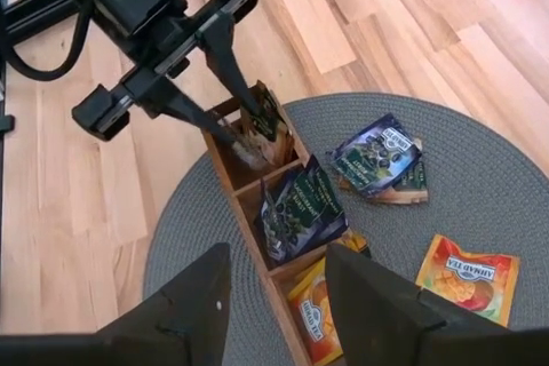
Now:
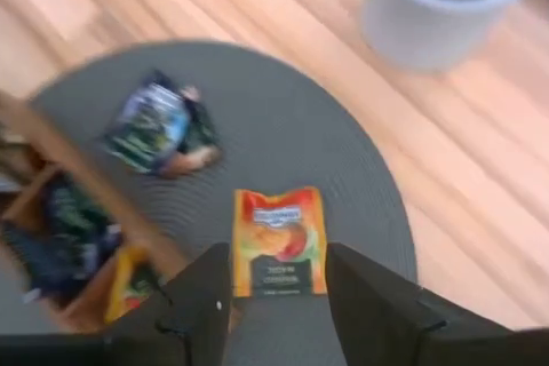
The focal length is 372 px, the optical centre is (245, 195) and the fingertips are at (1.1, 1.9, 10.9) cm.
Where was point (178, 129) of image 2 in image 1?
[400, 168]
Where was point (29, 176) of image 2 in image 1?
[279, 162]
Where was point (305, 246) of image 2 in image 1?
[488, 305]
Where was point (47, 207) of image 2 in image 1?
[282, 189]
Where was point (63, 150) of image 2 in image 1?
[305, 153]
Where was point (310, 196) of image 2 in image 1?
[508, 264]
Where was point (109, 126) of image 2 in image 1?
[340, 147]
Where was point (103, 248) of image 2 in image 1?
[315, 236]
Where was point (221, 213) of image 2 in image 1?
[412, 248]
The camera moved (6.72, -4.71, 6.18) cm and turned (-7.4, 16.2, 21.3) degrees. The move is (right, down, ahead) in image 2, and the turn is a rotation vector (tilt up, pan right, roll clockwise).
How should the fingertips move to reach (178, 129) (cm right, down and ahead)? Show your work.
In image 1: (400, 168)
Lens distortion: small
With the camera's turn undone = (400, 168) rotated by (7.4, -16.2, -21.3) degrees = (264, 89)
Shift in x = 264 - 178 = 86 px
Pixels from centre = 264 - 245 = 19 px
Depth = (focal length * move right - pixels from centre * move ahead) / shift = (372 * 6.72 - 19 * 6.18) / 86 = (2499.84 - 117.42) / 86 = 2382.42 / 86 = 27.7 cm
Right of the camera = (x - centre x) * depth / focal length = (178 - 245) * 27.7 / 372 = -5.0 cm
Down from the camera = (y - centre y) * depth / focal length = (129 - 195) * 27.7 / 372 = -4.9 cm
Offset = (right, down, depth) - fingertips = (-5.0, -4.9, 27.7) - (1.1, 1.9, 10.9) = (-6.1, -6.8, 16.8) cm
Would the fingertips close on that exact spot? no
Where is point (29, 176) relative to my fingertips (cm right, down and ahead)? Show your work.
In image 1: (279, 162)
Lens distortion: small
With the camera's turn undone = (279, 162) rotated by (7.4, -16.2, -21.3) degrees = (150, 122)
Shift in x = 150 - 29 = 121 px
Pixels from centre = 150 - 245 = -95 px
Depth = (focal length * move right - pixels from centre * move ahead) / shift = (372 * 6.72 - (-95) * 6.18) / 121 = (2499.84 - (-587.1)) / 121 = 3086.94 / 121 = 25.5 cm
Right of the camera: about -15.0 cm
Down from the camera: about -1.3 cm
Offset = (right, down, depth) - fingertips = (-15.0, -1.3, 25.5) - (1.1, 1.9, 10.9) = (-16.1, -3.2, 14.6) cm
Would the fingertips close on that exact spot? no
